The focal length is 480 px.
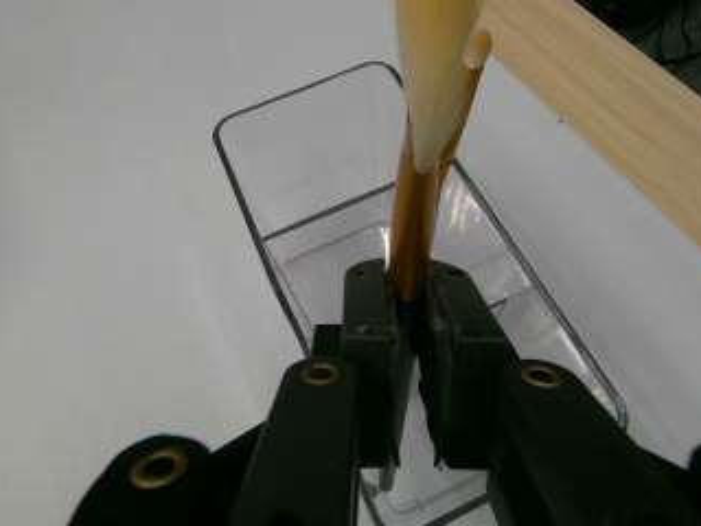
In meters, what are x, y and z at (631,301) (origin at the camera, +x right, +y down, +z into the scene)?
(0.131, 0.018, 0.220)

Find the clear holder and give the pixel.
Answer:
(329, 207)

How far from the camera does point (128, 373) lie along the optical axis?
8.85 inches

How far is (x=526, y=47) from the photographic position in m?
0.326

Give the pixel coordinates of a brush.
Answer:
[417,207]

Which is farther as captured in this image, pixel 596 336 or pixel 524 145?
pixel 524 145

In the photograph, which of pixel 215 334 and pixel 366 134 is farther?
pixel 215 334

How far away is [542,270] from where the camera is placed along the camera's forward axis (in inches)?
9.10

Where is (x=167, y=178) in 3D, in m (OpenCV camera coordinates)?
(-0.105, -0.049, 0.274)

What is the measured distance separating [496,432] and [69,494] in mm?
207

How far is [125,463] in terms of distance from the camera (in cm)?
5.8

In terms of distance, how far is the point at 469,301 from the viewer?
8.6 cm

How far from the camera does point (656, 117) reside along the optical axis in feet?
0.970

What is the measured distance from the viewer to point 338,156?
17.6 cm

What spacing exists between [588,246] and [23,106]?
1.165 ft

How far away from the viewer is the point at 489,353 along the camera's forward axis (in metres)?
0.073

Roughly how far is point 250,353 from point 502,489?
0.169 meters

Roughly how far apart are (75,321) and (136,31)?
21.4cm

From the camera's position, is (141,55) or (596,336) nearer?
(596,336)
